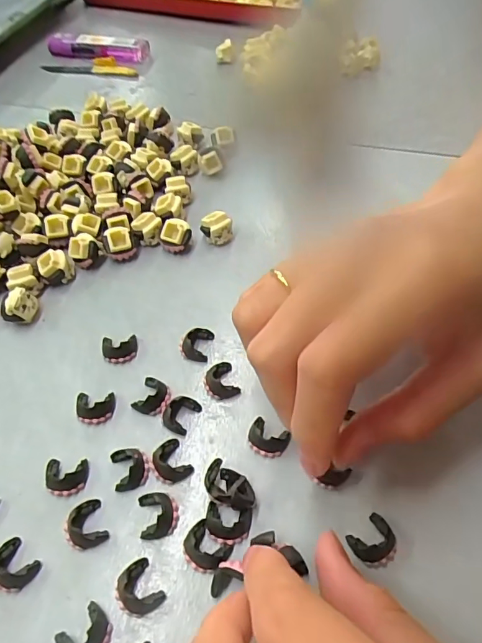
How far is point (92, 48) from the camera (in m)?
0.371
